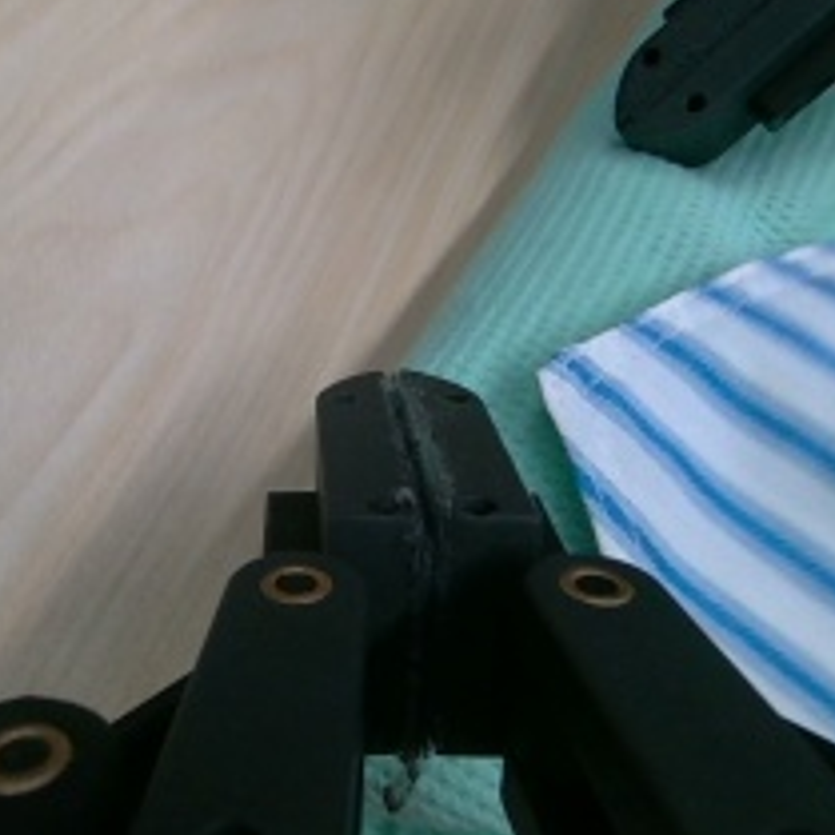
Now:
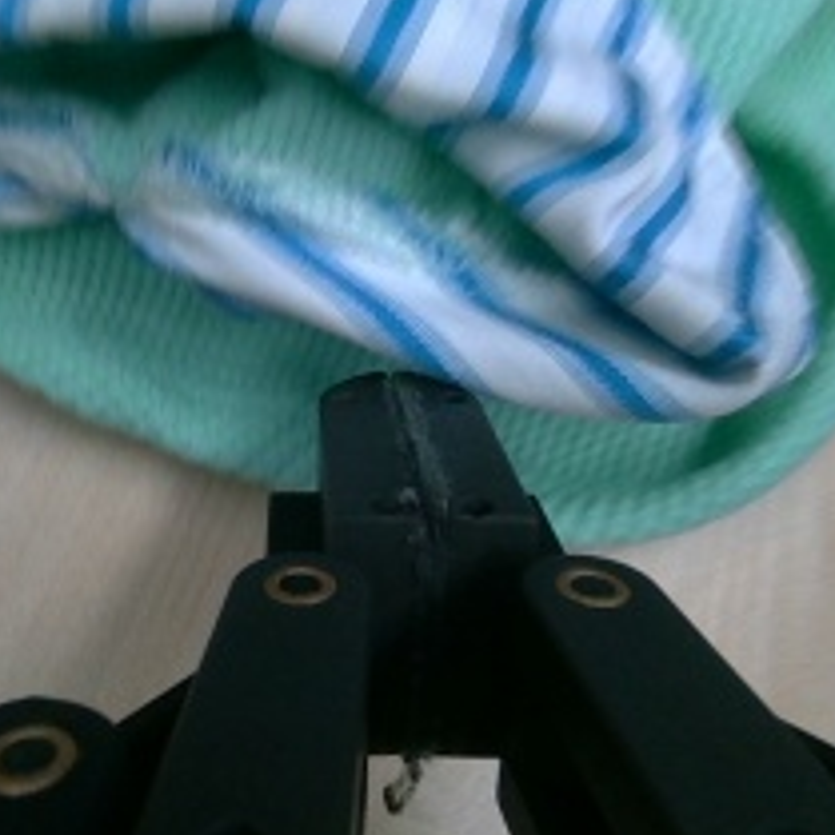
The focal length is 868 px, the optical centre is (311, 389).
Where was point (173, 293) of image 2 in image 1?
hidden
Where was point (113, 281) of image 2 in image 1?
hidden
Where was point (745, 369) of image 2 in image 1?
out of view
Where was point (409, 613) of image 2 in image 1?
on the gripper
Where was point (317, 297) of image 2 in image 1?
hidden
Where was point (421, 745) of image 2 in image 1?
on the gripper
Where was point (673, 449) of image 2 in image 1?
hidden
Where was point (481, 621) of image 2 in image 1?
on the gripper
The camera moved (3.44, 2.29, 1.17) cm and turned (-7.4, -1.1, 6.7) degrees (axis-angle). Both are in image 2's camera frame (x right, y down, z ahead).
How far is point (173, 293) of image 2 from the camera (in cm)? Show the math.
Same point in image 1: hidden, so can't triangulate
Depth by eye: about 9.7 cm
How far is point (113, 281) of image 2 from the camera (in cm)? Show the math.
Same point in image 1: hidden, so can't triangulate
Depth by eye: about 9.7 cm
